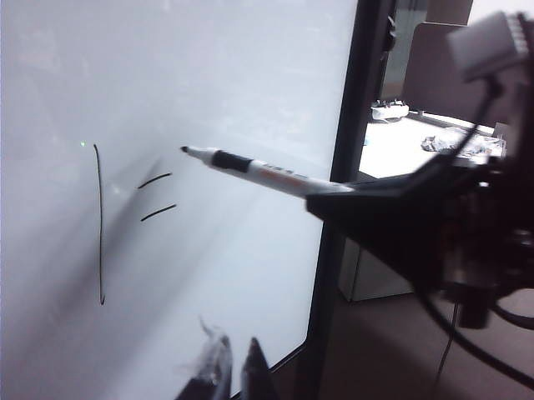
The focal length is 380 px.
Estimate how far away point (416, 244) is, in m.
0.191
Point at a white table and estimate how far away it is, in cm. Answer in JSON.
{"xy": [417, 142], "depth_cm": 124.4}
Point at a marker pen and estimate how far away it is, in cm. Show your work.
Location: (267, 174)
Edges: (263, 185), (268, 164)
Apparent span = √((268 - 263)² + (185 - 164)²) = 22 px
Physical span ≈ 1.4 cm
Distance = focal length · physical span / apparent span = 380 · 1.4 / 22 = 24.2 cm
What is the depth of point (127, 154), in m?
0.265
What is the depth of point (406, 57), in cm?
152.6
